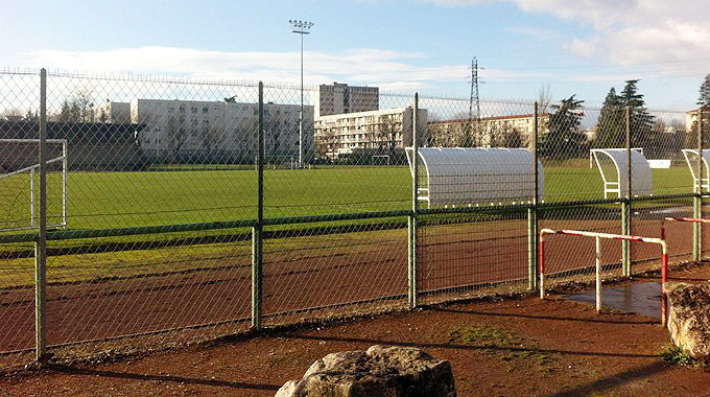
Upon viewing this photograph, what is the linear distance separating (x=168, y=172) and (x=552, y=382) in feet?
14.6

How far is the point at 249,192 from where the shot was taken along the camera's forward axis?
29.5 metres

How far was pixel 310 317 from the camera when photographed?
307 inches

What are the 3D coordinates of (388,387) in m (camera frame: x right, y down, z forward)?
(0.20, 1.08, 4.01)

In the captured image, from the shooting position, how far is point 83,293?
9.25 meters

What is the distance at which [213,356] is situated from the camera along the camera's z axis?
6.43 m

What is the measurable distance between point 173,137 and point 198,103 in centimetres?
41

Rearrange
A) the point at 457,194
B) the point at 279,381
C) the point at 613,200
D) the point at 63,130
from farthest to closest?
the point at 457,194
the point at 613,200
the point at 63,130
the point at 279,381

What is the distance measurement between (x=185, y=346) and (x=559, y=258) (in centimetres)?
746

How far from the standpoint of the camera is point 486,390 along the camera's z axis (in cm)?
555

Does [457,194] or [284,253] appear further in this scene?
[457,194]

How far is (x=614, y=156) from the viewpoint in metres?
24.3

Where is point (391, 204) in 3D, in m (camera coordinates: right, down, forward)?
(1.20, 0.19, 23.31)

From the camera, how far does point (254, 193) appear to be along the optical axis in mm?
28734

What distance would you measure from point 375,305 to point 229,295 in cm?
210

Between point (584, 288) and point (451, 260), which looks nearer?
point (584, 288)

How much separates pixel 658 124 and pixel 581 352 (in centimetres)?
734

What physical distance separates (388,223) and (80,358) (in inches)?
468

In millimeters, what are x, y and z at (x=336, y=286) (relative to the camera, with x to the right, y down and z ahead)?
(-256, 1238, 9781)

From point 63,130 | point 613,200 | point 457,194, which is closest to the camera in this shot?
point 63,130

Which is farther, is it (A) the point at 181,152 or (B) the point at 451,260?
(B) the point at 451,260

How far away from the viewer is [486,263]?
11664 millimetres

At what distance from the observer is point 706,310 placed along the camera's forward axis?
6.16 m
